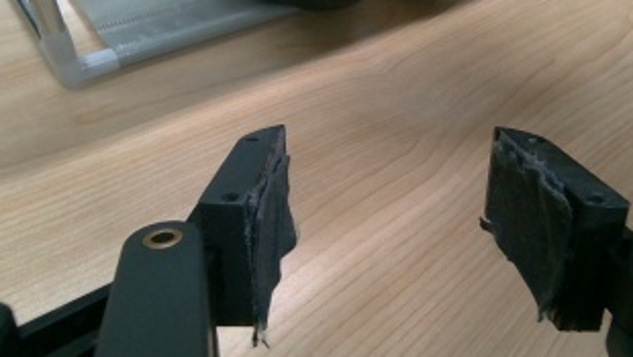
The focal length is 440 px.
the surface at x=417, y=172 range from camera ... 0.239 metres.
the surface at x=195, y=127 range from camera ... 0.224 metres.
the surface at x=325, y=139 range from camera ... 0.237 metres.
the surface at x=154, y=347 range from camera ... 0.054 metres.
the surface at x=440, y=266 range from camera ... 0.213 metres.
